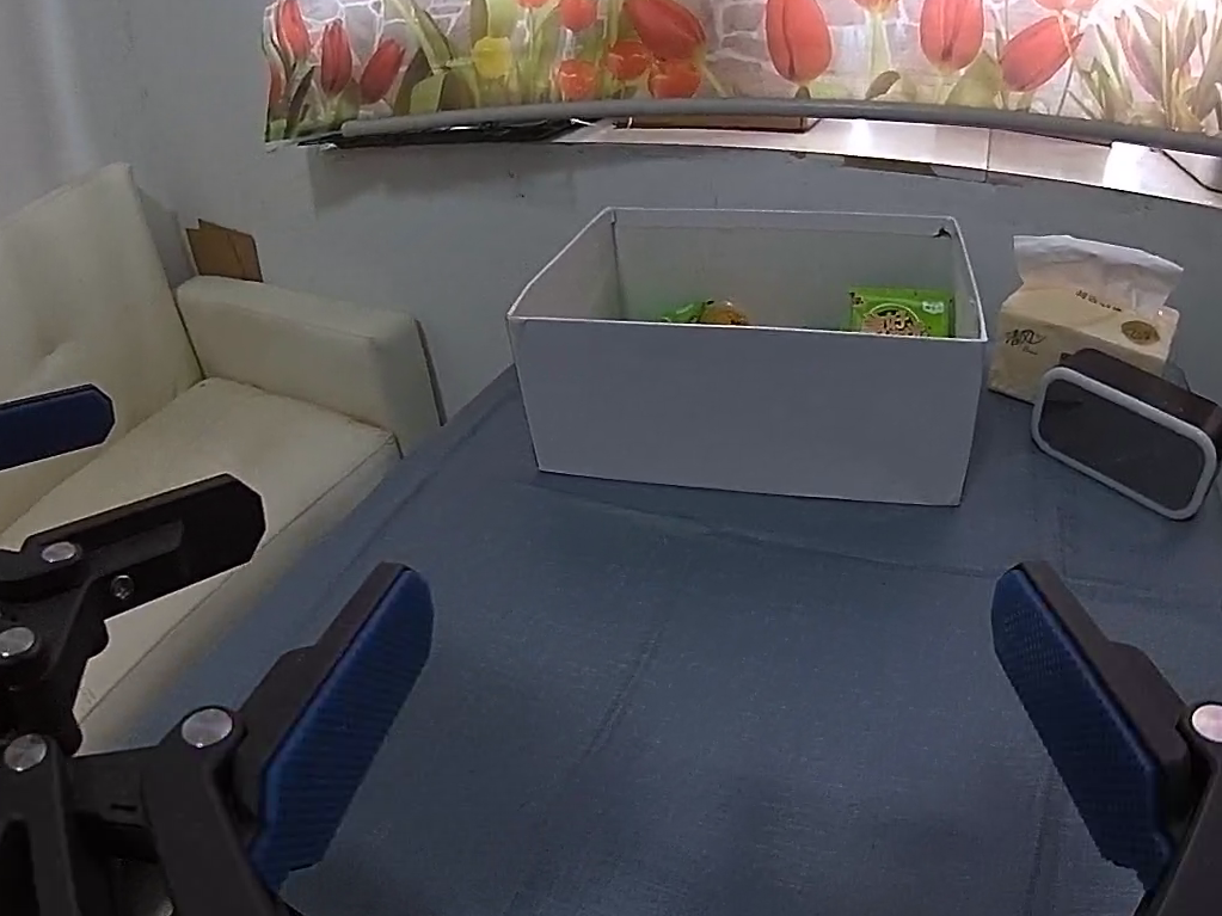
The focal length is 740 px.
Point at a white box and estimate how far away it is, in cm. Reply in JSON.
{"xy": [780, 405], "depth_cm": 42.9}
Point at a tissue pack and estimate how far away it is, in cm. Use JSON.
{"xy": [1086, 291], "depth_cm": 49.5}
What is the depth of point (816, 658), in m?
0.351
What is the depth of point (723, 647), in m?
0.362
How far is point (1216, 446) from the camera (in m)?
0.370
